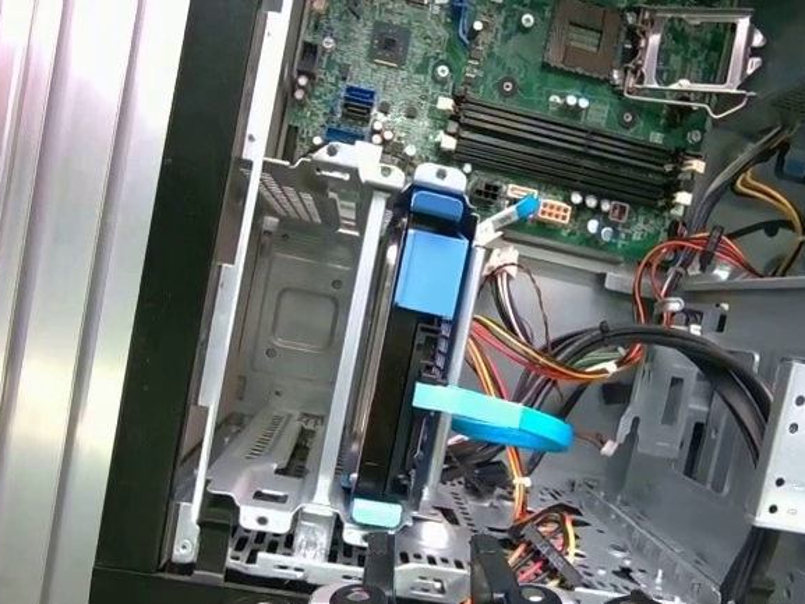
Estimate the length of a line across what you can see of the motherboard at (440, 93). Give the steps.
Physical size ≈ 24.2 cm
Edge pixels: (297, 66), (700, 144)
Apparent size = √((700 − 297)² + (144 − 66)²) = 410 px
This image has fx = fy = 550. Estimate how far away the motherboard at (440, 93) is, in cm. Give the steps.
Distance = focal length × physical size ÷ apparent size = 550 × 24.2 ÷ 410 = 32.5 cm
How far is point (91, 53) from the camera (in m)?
0.31
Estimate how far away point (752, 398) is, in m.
0.24
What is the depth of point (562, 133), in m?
0.32
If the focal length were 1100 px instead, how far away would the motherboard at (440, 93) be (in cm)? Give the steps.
Distance = focal length × physical size ÷ apparent size = 1100 × 24.2 ÷ 410 = 64.9 cm
